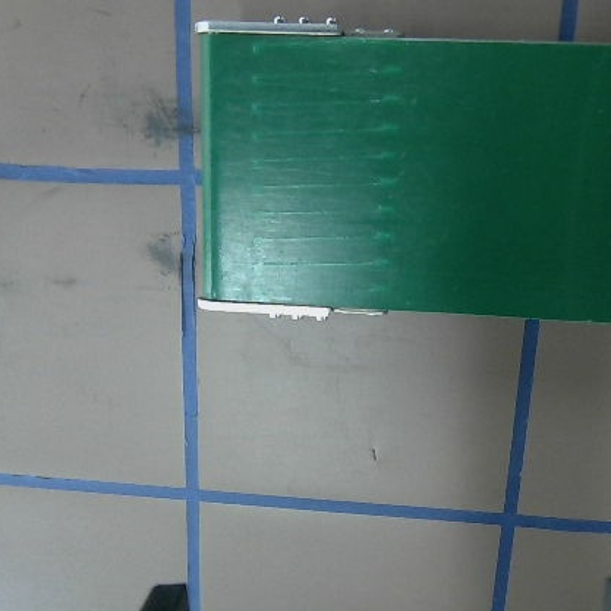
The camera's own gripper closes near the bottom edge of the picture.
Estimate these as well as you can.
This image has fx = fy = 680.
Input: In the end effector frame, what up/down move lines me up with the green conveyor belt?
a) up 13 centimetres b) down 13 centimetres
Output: a)
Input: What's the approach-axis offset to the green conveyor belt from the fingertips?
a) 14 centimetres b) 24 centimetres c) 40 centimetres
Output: b)
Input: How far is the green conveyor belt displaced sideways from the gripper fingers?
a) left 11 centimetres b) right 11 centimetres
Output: b)
